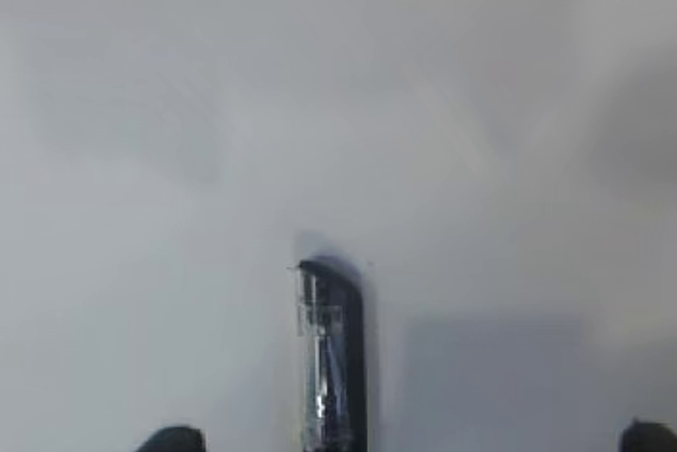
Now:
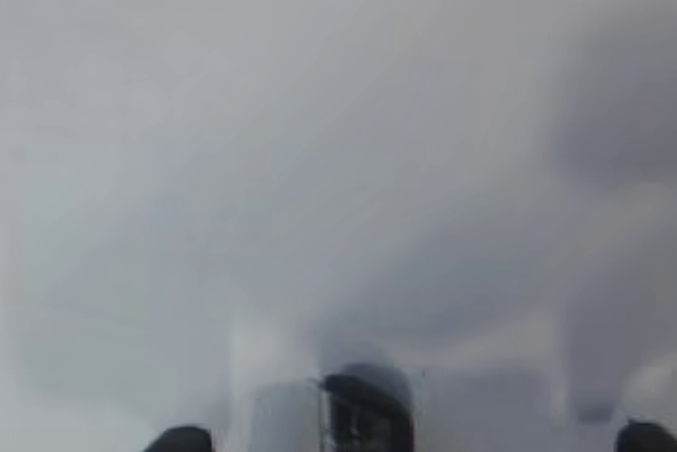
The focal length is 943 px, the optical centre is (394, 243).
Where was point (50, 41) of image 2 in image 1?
[105, 21]
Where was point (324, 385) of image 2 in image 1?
[296, 268]
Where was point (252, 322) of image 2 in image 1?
[248, 223]
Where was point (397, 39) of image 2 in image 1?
[349, 22]
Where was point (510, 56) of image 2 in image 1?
[428, 35]
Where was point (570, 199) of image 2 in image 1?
[471, 136]
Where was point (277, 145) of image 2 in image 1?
[265, 96]
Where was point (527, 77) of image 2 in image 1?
[440, 50]
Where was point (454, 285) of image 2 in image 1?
[391, 197]
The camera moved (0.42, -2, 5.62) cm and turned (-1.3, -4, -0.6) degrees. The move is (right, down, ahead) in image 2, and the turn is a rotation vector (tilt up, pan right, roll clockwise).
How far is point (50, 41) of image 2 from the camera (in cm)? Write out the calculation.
Match in image 1: (105, 21)
Lens distortion: small
Corrected for the turn = (105, 21) rotated by (1.3, 4, 0.6) degrees = (177, 0)
Disparity in x = 177 − 50 = 127 px
Pixels from centre = 177 − 394 = -217 px
Depth = (focal length × move right − pixels from centre × move ahead) / disparity = (943 × 0.42 − (-217) × 5.62) / 127 = (396.06 − (-1219.54)) / 127 = 1615.6 / 127 = 12.7 cm
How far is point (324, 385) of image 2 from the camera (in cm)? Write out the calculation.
Match in image 1: (296, 268)
Lens distortion: small
Corrected for the turn = (296, 268) rotated by (1.3, 4, 0.6) degrees = (362, 246)
Disparity in y = 246 − 385 = -139 px
Pixels from centre = 246 − 243 = 3 px
Depth = (focal length × move down − pixels from centre × move ahead) / disparity = (943 × (-2) − 3 × 5.62) / (-139) = (-1886 − 16.86) / (-139) = -1902.86 / (-139) = 13.7 cm
